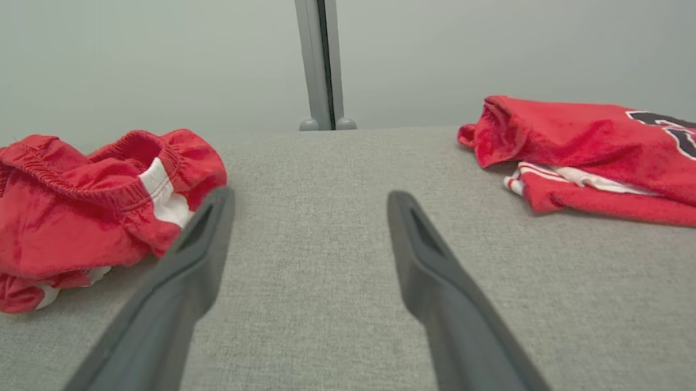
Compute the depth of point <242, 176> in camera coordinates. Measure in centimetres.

35.7 centimetres.

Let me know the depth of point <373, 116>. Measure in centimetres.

72.2 centimetres.

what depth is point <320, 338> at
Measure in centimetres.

21.9 centimetres.

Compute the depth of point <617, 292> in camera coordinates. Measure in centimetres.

23.8 centimetres.

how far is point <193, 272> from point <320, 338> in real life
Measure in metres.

0.157 metres.

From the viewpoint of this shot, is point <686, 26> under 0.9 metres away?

Yes.

